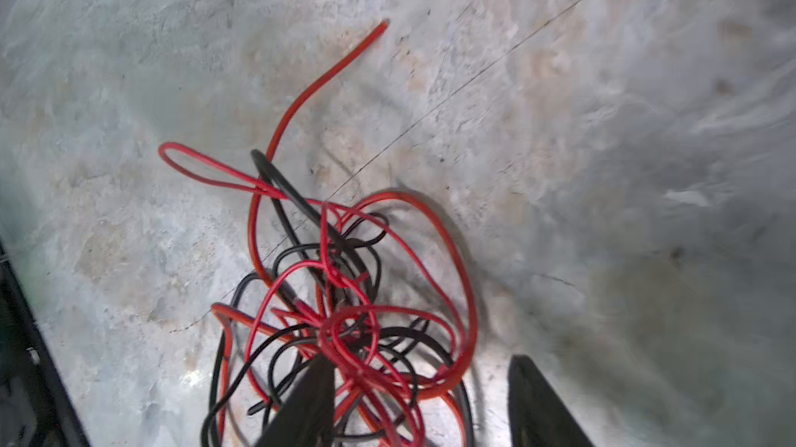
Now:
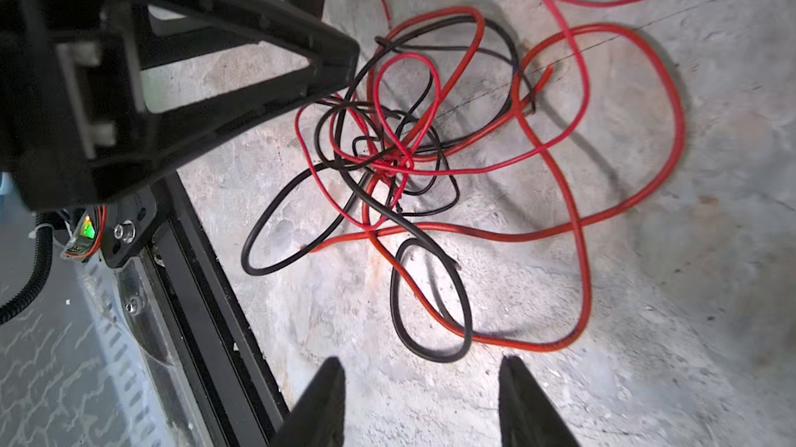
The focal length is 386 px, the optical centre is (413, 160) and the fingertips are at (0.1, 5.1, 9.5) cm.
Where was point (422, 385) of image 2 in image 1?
out of view
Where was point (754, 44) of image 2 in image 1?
[496, 125]
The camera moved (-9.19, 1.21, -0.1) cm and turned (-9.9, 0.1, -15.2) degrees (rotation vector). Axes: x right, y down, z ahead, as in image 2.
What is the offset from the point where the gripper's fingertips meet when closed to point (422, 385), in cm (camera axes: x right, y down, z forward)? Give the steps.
In image 1: out of view, so can't triangulate
Estimated depth: about 18.7 cm
Right of the camera: about 0.4 cm
Down from the camera: about 10.2 cm
Offset = (right, down, depth) - fingertips = (0.4, 10.2, 18.7) - (0.1, 5.1, 9.5) = (0.3, 5.1, 9.2) cm
Between the fingers? no
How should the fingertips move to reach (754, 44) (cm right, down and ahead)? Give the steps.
In image 1: (496, 125)
Lens distortion: small
Without the rotation = (496, 125) rotated by (9.9, -0.1, 15.2) degrees = (513, 81)
Parallax in x = 513 - 754 = -241 px
Pixels from centre = 513 - 413 = 100 px
Depth = (focal length * move right - pixels from centre * move ahead) / parallax = (386 * (-9.19) - 100 * (-0.1)) / (-241) = (-3547.34 - (-10)) / (-241) = -3537.34 / (-241) = 14.7 cm
Right of the camera: about 13.0 cm
Down from the camera: about -4.1 cm
Offset = (right, down, depth) - fingertips = (13.0, -4.1, 14.7) - (0.1, 5.1, 9.5) = (12.9, -9.2, 5.2) cm
Between the fingers? no
